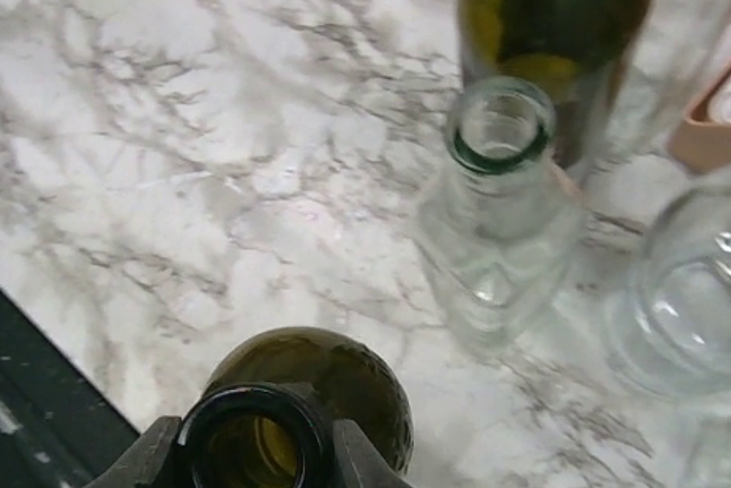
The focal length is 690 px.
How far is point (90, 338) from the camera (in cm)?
50.8
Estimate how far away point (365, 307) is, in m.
0.453
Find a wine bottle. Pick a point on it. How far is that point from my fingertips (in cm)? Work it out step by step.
Where the fingertips would meet: pixel (262, 429), depth ≈ 14.9 cm
Wine bottle: pixel (550, 10), depth ≈ 24.0 cm
Forward = object depth − fingertip depth = 24.0 − 14.9 = 9.1 cm
Right of the fingertips ≈ 9.8 cm
Down from the fingertips ≈ -13.6 cm
Total distance = √(forward² + right² + down²) = √(9.1² + 9.8² + (-13.6)²) = 19.1 cm
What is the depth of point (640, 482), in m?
0.393
